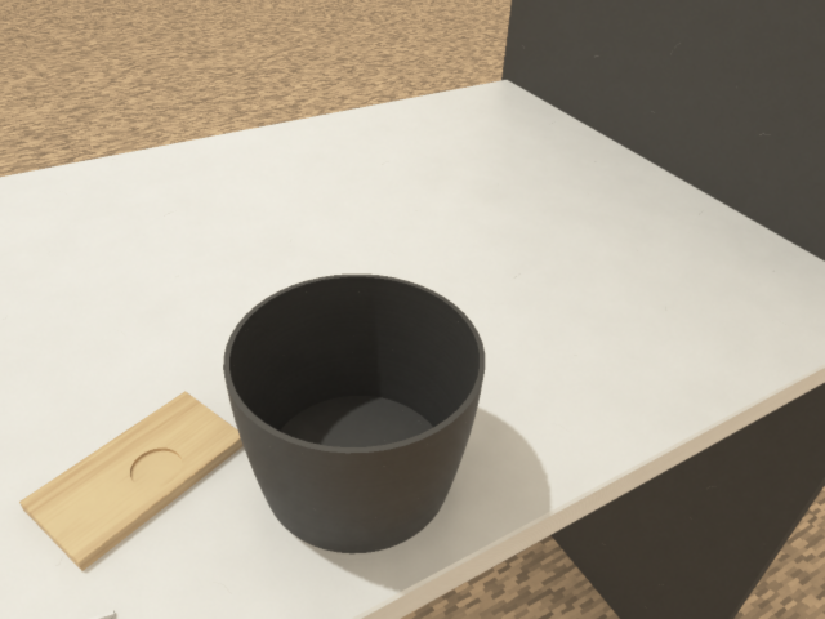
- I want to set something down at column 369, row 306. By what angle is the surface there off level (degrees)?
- 87 degrees
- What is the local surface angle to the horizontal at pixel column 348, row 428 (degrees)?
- 0 degrees
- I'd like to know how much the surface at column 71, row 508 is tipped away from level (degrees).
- 0 degrees
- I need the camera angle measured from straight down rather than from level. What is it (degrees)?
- 51 degrees
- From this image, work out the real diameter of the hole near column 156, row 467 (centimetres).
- 3 centimeters
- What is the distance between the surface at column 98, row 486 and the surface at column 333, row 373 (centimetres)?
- 17 centimeters
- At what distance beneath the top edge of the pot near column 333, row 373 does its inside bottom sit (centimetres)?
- 10 centimeters
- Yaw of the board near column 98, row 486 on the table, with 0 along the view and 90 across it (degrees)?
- 36 degrees
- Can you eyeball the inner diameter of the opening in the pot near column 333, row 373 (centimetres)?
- 15 centimeters
